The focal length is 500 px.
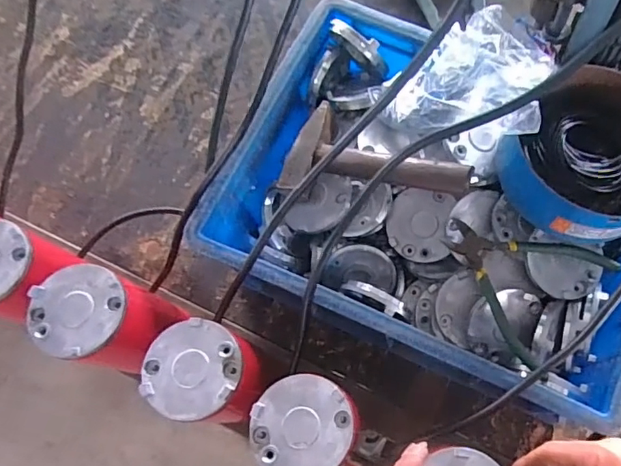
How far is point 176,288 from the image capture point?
614mm

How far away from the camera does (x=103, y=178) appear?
68.0cm

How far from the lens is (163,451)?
1352mm

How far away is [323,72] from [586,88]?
255 millimetres

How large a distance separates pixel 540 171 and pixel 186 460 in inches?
49.00

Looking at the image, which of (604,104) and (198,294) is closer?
(604,104)

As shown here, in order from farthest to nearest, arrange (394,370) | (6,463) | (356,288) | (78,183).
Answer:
(6,463) > (78,183) > (394,370) > (356,288)

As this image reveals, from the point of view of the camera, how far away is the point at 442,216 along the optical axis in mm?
473

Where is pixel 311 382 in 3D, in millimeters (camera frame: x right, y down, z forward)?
(2, 113, 376)

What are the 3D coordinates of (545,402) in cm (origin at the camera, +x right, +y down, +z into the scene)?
(18.1, 13.1, 35.8)

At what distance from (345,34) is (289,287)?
0.851ft

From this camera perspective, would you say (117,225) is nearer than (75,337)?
No

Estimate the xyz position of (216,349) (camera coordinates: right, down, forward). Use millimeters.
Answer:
(-70, 90, 398)

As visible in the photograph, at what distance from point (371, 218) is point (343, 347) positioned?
158 mm

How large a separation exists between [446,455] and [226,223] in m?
0.290

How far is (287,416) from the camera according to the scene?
37.2 centimetres

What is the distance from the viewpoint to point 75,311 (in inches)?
16.99

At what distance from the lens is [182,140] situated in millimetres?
692

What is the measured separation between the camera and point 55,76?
0.758 meters

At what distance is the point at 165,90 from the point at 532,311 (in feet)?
1.807

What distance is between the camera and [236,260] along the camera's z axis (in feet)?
1.497

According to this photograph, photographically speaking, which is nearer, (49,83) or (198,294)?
(198,294)

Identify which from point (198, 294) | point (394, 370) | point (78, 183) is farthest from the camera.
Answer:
point (78, 183)
